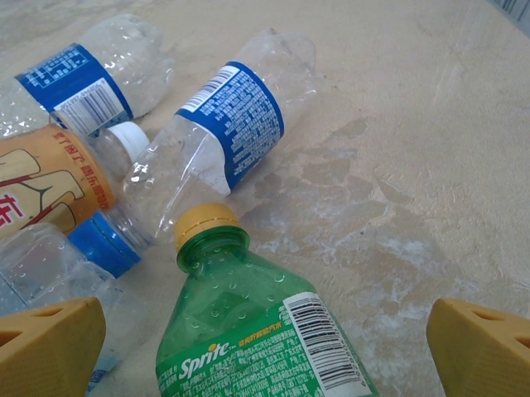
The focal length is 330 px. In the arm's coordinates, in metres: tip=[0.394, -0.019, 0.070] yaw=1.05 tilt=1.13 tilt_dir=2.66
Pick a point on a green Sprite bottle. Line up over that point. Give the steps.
Green Sprite bottle: pixel (249, 331)
Going straight down, the gripper lands at: (266, 317)
Gap right in the picture ≈ -0.005 m
Gap up in the picture ≈ -0.004 m
Picture right, in the arm's axes = (cos(yaw), sin(yaw)) = (cos(1.05), sin(1.05)) = (0.498, 0.867)
Picture up, in the arm's axes = (-sin(yaw), cos(yaw)) = (-0.867, 0.498)
Move = gap right * picture right + gap up * picture up = -0.005 * (0.498, 0.867) + (-0.004) * (-0.867, 0.498) = (0.001, -0.006) m
Goal = tip + move = (0.394, -0.019) + (0.001, -0.006) = (0.395, -0.025) m
Length of the move = sqrt(0.001^2 + (-0.006)^2) = 0.006 m
Lined up already (within 0.02 m)? 0.006 < 0.02, so yes
